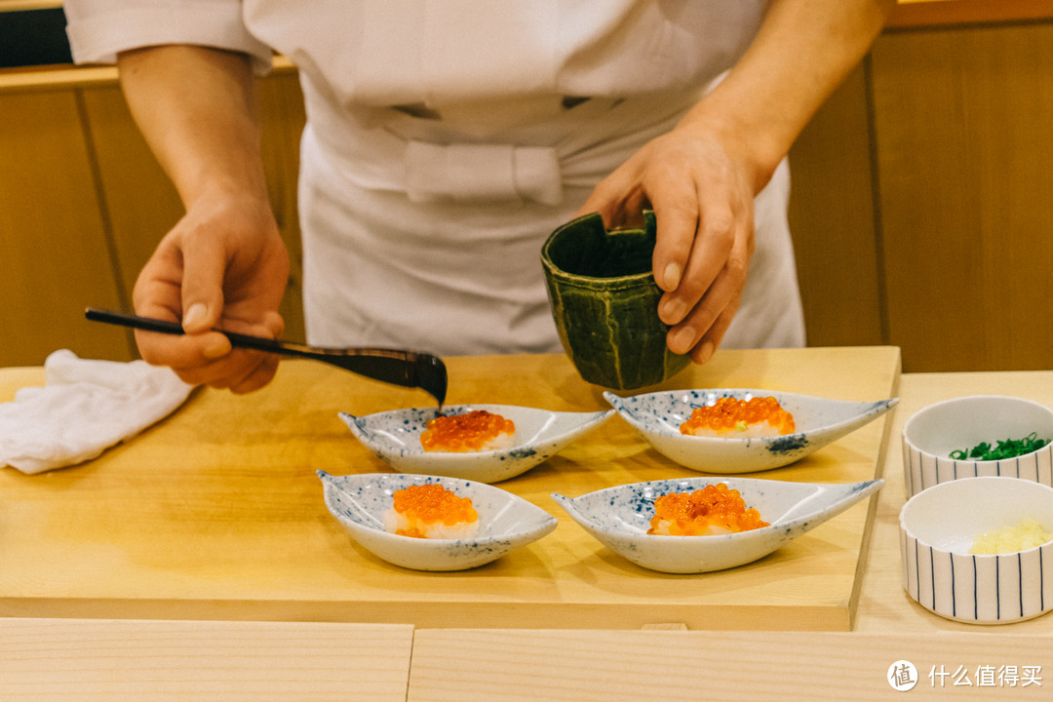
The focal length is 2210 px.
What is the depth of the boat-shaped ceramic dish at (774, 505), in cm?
122.9
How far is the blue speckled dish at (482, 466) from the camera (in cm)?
136.6
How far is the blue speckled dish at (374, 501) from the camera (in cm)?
127.0
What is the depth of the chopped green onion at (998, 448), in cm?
127.1
